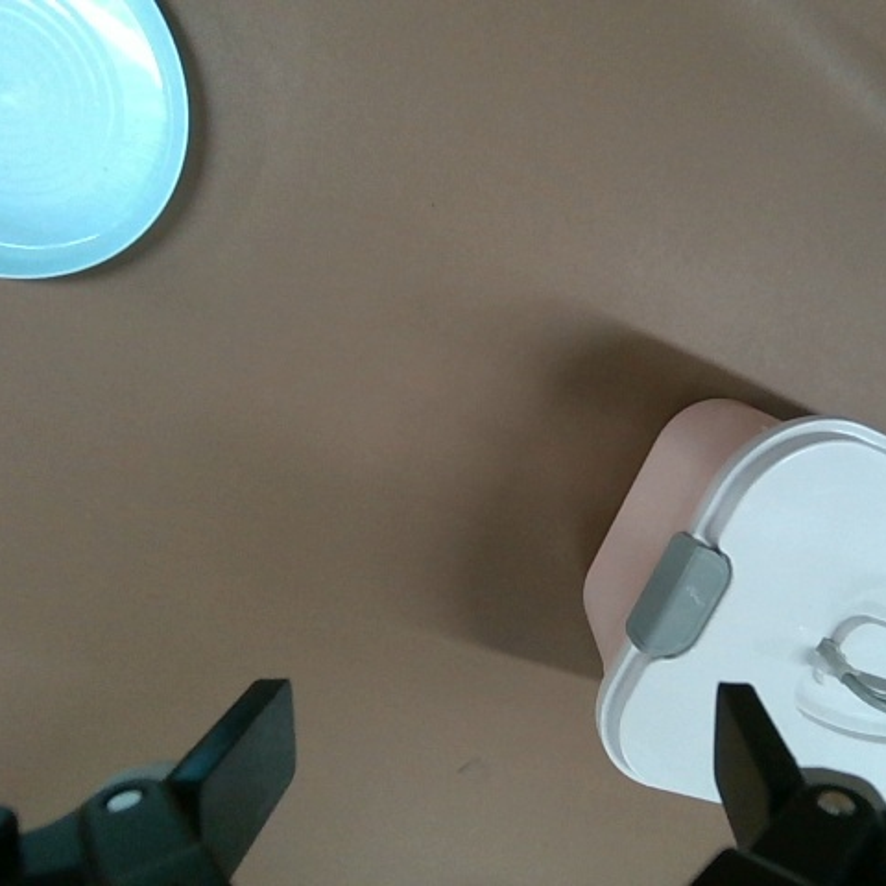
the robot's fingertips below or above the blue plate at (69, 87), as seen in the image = below
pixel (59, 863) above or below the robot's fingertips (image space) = below
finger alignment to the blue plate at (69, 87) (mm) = left: 235, up: 230
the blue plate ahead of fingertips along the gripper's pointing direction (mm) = 219
